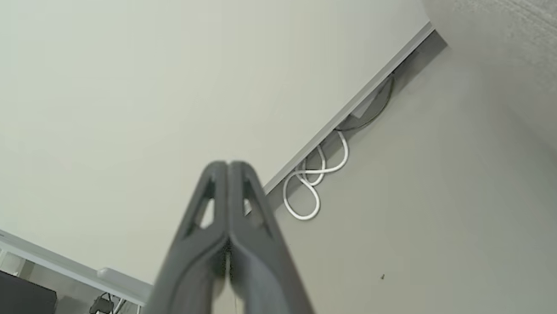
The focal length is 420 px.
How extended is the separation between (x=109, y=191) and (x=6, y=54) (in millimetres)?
336

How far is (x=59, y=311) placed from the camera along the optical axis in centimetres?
196.4

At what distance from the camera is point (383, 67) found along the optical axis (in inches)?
31.65

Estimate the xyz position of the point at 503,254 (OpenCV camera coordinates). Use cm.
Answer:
(28.3, 12.2, 55.6)

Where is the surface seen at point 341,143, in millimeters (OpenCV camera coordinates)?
(133, -31, 918)

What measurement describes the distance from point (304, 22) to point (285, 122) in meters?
0.198

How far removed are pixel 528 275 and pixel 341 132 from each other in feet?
1.585

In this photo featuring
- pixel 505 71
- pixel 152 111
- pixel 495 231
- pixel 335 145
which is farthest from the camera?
pixel 335 145

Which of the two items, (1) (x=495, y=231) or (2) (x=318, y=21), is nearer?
(1) (x=495, y=231)

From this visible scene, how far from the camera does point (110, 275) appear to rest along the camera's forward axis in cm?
99.0

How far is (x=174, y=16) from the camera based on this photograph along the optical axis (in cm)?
67.5

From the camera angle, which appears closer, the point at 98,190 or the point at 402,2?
the point at 402,2

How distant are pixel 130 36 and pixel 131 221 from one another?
1.413 feet

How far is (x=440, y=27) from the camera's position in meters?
0.446

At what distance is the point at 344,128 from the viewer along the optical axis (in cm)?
93.2

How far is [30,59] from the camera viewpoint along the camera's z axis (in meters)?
0.667

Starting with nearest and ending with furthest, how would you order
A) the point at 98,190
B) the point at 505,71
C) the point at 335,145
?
the point at 505,71 < the point at 98,190 < the point at 335,145

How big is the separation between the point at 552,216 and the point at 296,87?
1.458 feet

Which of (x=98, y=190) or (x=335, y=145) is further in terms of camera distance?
(x=335, y=145)

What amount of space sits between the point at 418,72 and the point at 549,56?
615 mm

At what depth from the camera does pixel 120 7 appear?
648 mm

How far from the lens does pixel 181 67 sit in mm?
728

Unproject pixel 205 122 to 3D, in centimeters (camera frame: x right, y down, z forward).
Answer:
(-14.3, -6.9, 79.9)
